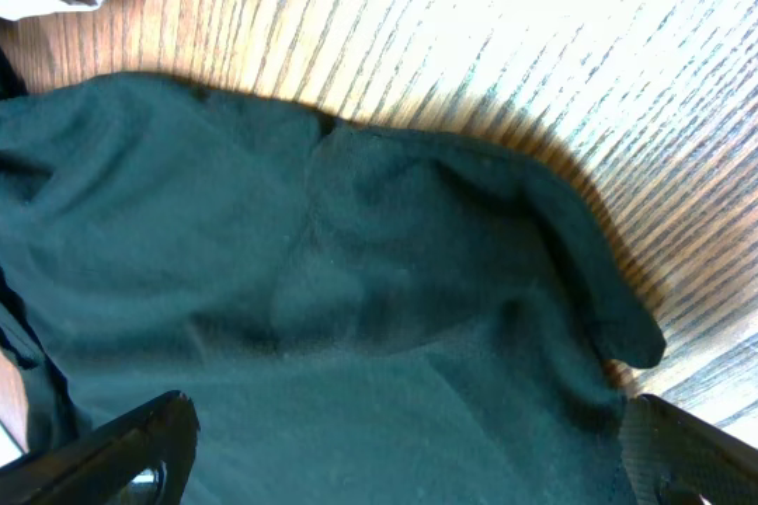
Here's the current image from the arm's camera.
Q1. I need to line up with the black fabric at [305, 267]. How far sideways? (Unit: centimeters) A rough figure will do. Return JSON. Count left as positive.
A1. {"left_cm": 4}

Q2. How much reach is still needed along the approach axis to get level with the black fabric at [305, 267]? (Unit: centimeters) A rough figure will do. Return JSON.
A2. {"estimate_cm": 8}

